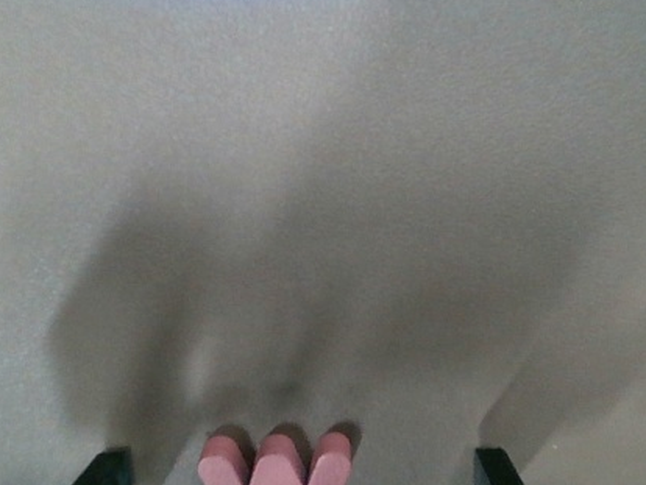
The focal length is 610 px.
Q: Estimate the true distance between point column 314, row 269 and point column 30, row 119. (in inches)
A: about 2.7 inches
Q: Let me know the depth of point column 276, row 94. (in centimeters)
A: about 12.6 centimeters
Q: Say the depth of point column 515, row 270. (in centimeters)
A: about 13.6 centimeters
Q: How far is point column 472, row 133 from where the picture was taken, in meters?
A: about 0.128 meters
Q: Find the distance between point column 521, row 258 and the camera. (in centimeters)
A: about 13.5 centimeters
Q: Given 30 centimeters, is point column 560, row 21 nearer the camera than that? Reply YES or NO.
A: YES
